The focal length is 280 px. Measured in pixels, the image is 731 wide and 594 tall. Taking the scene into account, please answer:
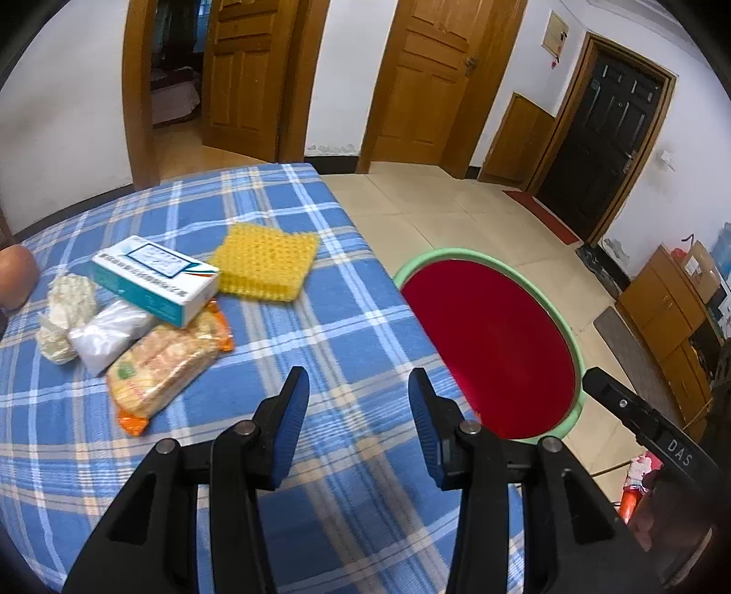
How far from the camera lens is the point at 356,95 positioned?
1228 mm

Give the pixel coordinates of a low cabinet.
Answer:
(667,315)

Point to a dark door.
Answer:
[608,146]

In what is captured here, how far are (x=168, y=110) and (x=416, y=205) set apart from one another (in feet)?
9.114

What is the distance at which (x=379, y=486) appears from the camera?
0.133 m

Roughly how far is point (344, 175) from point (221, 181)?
145.0 centimetres

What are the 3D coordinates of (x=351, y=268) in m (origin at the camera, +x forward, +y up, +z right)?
(0.237, 0.029, -0.009)

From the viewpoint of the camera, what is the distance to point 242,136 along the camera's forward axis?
1.523 metres

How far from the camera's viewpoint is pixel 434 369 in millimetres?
190

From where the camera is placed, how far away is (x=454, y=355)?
44.4 cm

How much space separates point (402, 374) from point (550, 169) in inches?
118.43

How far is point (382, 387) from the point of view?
0.174m

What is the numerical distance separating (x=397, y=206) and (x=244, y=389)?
1.458 m

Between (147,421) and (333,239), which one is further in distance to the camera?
(333,239)

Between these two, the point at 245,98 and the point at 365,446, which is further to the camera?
the point at 245,98

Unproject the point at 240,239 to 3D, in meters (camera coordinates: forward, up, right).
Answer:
(0.214, 0.052, -0.101)

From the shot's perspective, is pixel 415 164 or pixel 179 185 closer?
pixel 179 185

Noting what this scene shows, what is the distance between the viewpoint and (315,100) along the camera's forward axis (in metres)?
1.167

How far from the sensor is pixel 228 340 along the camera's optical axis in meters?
0.163
